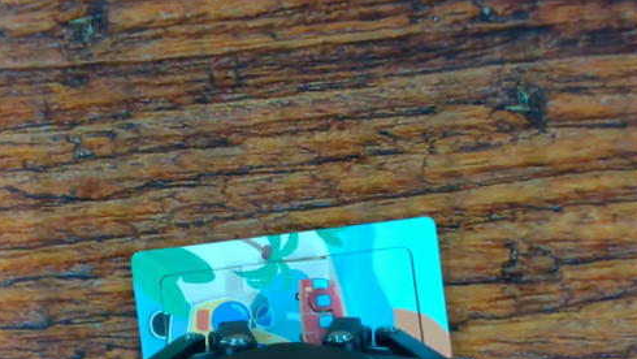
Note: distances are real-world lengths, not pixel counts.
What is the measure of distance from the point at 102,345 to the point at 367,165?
0.522 feet

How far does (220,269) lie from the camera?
0.933 ft

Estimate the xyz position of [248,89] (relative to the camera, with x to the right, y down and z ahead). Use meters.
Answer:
(-0.034, -0.044, 0.287)

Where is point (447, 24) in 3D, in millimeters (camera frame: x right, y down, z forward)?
(62, -75, 287)

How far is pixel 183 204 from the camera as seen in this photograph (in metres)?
0.288

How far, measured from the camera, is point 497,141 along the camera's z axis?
0.288 m

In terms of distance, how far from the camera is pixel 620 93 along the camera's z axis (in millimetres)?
287

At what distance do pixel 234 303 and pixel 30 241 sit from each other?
10.7 centimetres

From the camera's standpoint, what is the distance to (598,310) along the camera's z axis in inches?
11.39

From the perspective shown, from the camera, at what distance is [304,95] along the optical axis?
0.943 feet

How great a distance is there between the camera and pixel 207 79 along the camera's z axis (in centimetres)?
28.7

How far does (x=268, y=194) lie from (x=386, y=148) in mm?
62

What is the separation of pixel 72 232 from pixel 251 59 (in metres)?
0.124

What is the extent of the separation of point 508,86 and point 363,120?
0.071m

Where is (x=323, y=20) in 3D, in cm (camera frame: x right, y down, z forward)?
(0.2, -7.8, 28.6)

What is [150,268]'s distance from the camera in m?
0.284

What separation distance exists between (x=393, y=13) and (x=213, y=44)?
8.9cm

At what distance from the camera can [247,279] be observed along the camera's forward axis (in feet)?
0.933
